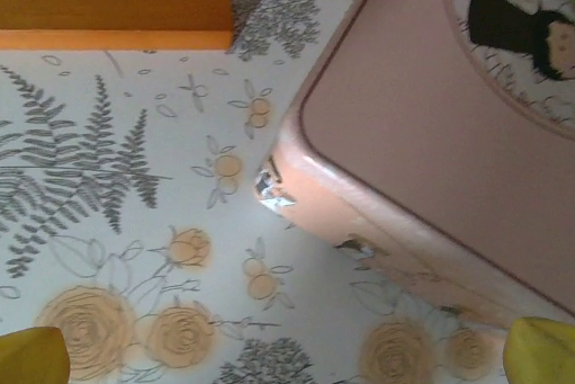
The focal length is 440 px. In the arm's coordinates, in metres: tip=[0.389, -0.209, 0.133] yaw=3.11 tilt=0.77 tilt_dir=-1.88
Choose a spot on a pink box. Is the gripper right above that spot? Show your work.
Pink box: at (454, 137)
Going straight down, the gripper lands at: (220, 326)
Error right in the image ≈ 0.068 m
Error up in the image ≈ 0.063 m
Image right, in the arm's axes = (cos(yaw), sin(yaw)) = (cos(3.11), sin(3.11)) = (-1.000, 0.032)
Image up, in the arm's axes = (-sin(yaw), cos(yaw)) = (-0.032, -1.000)
Move = error right · image right + error up · image up = 0.068 · (-1.000, 0.032) + 0.063 · (-0.032, -1.000) = (-0.070, -0.061) m
New position = tip + move = (0.389, -0.209) + (-0.070, -0.061) = (0.319, -0.270) m
Length of the move = √((-0.070)² + (-0.061)²) = 0.093 m
Lined up (within 0.02 m)? 0.093 ≥ 0.02, so no
